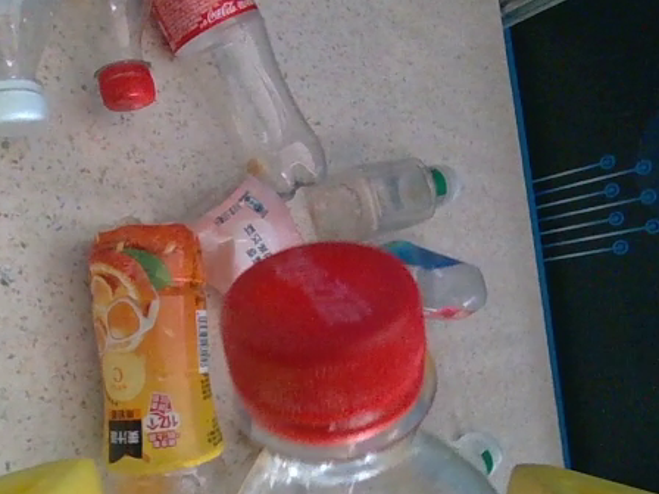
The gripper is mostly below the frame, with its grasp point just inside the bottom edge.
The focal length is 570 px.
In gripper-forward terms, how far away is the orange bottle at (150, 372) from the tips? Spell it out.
Sixteen centimetres
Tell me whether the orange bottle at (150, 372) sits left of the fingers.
Yes
